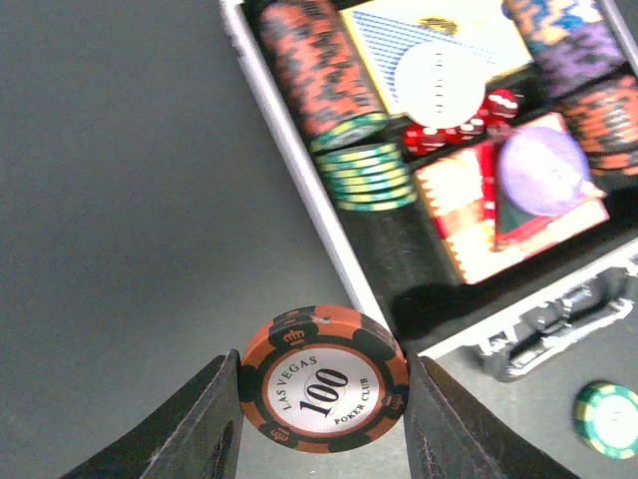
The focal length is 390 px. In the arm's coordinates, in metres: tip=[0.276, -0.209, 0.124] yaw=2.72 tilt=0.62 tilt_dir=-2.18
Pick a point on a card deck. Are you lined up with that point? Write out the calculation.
Card deck: pixel (469, 215)
Spot straight below the gripper: (322, 377)
Offset right in the picture ≈ 0.088 m
Offset up in the picture ≈ 0.065 m
Picture right, in the arm's axes = (cos(yaw), sin(yaw)) = (cos(2.72), sin(2.72)) = (-0.912, 0.409)
Picture up, in the arm's axes = (-sin(yaw), cos(yaw)) = (-0.409, -0.912)
Move = offset right × picture right + offset up × picture up = 0.088 × (-0.912, 0.409) + 0.065 × (-0.409, -0.912) = (-0.107, -0.023) m
New position = tip + move = (0.276, -0.209) + (-0.107, -0.023) = (0.169, -0.232) m
Length of the move = √((-0.107)² + (-0.023)²) = 0.109 m
Lined up (within 0.02 m)? 0.109 ≥ 0.02, so no
